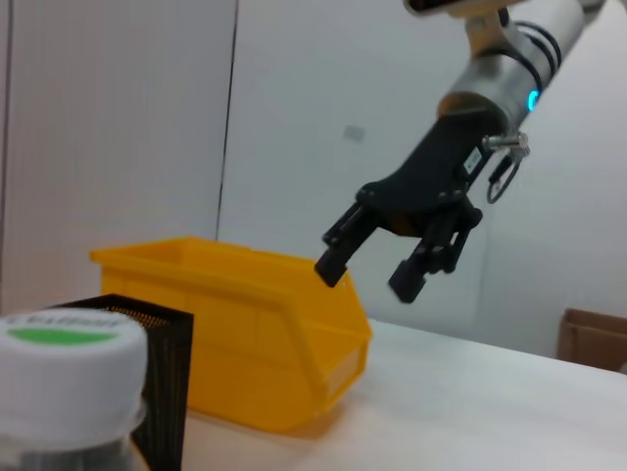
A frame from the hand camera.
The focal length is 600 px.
How far into the scene is the trash can at (245, 325), counting from the camera?
[a] 13.3 centimeters [b] 46.2 centimeters [c] 24.7 centimeters
Answer:
b
How far into the scene is the point at (575, 448), counting from the camera?
[a] 51.5 centimeters [b] 182.9 centimeters [c] 97.0 centimeters [d] 344.6 centimeters
Answer:
a
How far into the scene is the point at (201, 98), counting from the camera?
[a] 142.7 centimeters [b] 47.4 centimeters [c] 82.3 centimeters [d] 247.5 centimeters
Answer:
c
How far into the scene is the point at (37, 427), counting from the camera?
[a] 73.1 centimeters [b] 20.8 centimeters [c] 39.0 centimeters [d] 11.1 centimeters
Answer:
d
How far into the scene is the point at (602, 127), counting from the camera?
[a] 614.5 centimeters [b] 235.2 centimeters [c] 993.3 centimeters [d] 380.2 centimeters
Answer:
b
How far into the scene is the point at (301, 83), counting from the camera?
[a] 86.9 centimeters [b] 20.8 centimeters [c] 42.5 centimeters
Answer:
a
Depth of the point at (554, 129) from the viewer?
[a] 938.9 centimeters [b] 121.5 centimeters [c] 474.9 centimeters [d] 240.2 centimeters
Answer:
d
Depth to the point at (168, 54), please.
[a] 115.6 centimeters [b] 74.0 centimeters
Answer:
b
